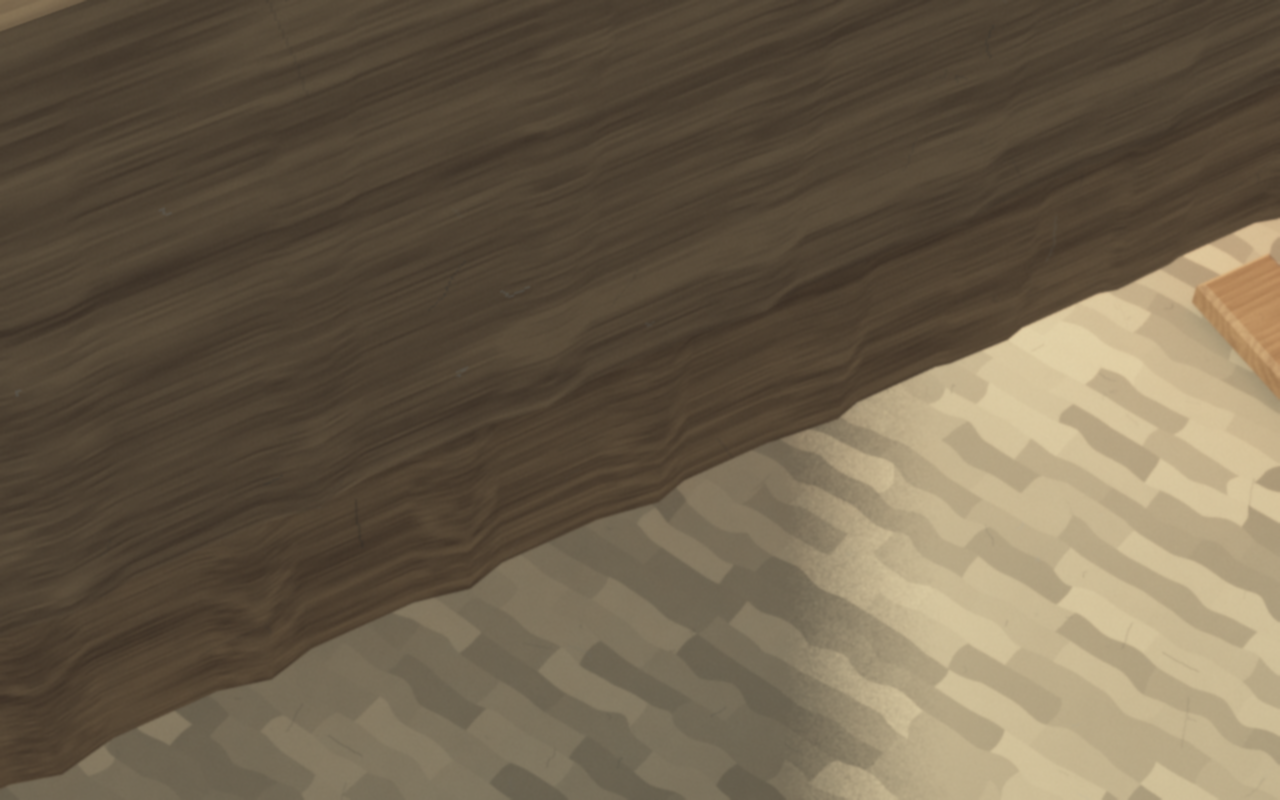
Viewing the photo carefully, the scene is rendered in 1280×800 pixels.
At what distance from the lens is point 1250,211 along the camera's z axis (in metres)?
0.82

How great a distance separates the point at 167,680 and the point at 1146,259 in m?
0.29

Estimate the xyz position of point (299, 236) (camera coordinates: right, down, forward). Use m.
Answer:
(-0.063, -0.030, 0.551)

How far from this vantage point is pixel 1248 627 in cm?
90.0

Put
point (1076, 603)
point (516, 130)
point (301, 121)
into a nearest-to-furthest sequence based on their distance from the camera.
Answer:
point (301, 121) → point (516, 130) → point (1076, 603)

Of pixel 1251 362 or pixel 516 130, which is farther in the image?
pixel 1251 362

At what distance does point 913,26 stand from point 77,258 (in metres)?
0.18

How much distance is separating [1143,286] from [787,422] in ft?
0.84

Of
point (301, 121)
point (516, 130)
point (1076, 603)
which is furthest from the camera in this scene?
point (1076, 603)

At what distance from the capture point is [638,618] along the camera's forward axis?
2.929 feet

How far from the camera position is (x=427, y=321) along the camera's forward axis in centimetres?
59.1

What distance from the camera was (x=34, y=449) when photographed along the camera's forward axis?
553 millimetres

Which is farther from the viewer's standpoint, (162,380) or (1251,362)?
(1251,362)

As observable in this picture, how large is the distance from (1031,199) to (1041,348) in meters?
0.22

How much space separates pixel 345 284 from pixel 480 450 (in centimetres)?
13.4

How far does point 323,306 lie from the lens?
1.866 ft

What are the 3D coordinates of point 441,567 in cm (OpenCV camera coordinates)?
(-4.8, 4.1, 72.7)

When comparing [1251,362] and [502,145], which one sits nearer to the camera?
[502,145]

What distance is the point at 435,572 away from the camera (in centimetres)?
72.7

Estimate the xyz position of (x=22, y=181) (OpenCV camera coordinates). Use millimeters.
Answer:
(-104, -37, 504)

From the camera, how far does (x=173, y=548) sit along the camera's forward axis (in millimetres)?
600

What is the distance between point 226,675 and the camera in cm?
71.2

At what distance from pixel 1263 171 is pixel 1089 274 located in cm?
5.7
